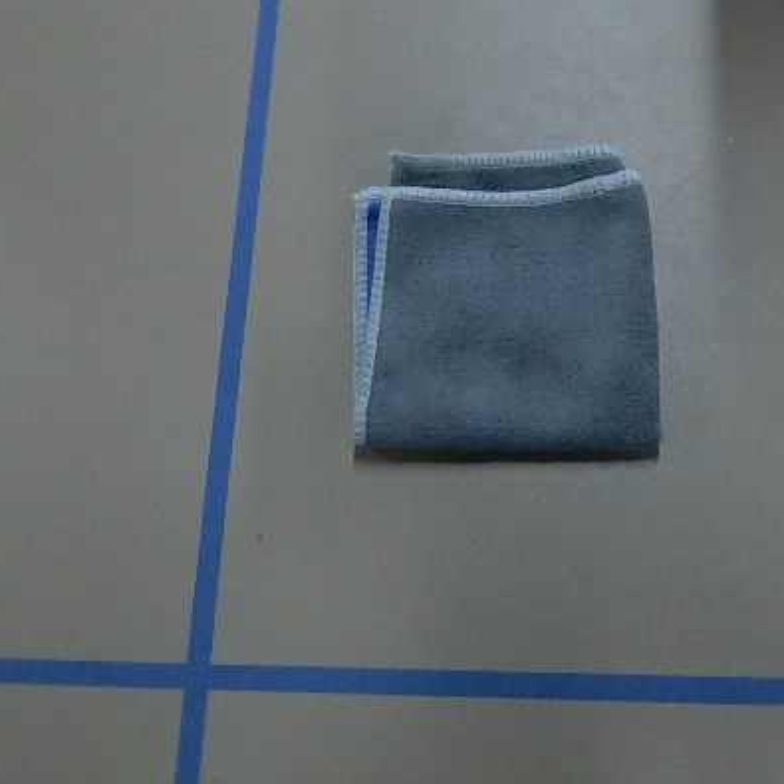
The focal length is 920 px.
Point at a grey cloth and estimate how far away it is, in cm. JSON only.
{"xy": [503, 270], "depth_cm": 39.1}
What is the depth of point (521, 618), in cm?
36.1
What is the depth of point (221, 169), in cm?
43.2
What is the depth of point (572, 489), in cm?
37.3
